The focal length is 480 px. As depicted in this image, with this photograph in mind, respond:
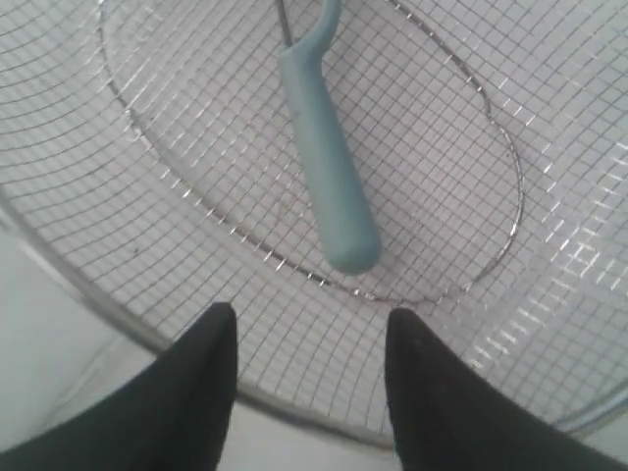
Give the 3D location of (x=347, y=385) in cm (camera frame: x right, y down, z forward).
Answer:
(1.5, 7.3, 20.9)

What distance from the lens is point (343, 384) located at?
20.9 centimetres

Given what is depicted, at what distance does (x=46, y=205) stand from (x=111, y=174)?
3.2cm

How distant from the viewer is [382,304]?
0.691 ft

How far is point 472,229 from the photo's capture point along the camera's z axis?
0.690 feet

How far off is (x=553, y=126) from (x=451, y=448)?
0.577 ft

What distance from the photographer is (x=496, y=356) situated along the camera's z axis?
8.21 inches

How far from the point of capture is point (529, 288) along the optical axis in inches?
8.28

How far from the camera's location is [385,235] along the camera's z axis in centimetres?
21.1

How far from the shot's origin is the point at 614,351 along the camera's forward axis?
0.683 ft

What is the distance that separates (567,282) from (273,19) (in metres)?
0.17

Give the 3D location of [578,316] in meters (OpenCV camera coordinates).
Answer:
(0.114, 0.043, 0.209)

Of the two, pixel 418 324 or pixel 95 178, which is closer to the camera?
pixel 418 324

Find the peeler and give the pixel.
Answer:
(328,186)

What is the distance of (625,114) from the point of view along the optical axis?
0.20m

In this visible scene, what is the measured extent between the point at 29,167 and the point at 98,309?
0.10 m

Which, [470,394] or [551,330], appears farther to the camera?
[551,330]

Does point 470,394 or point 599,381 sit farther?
point 599,381
